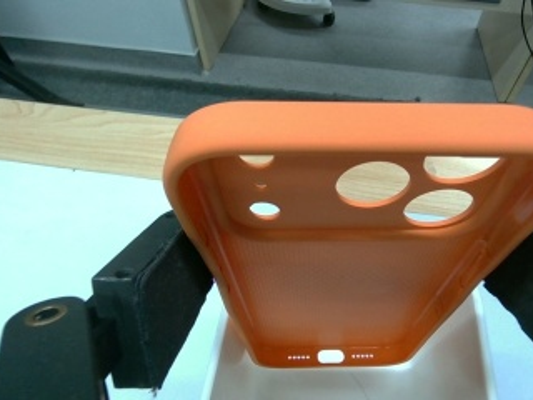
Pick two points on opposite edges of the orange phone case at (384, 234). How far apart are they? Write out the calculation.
Actual span ≈ 6.8 cm
Endpoints: (189, 234), (527, 234)
Span in pixels = 527 - 189 = 338 px
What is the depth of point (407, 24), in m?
1.69
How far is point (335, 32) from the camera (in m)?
1.63
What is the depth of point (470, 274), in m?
0.09
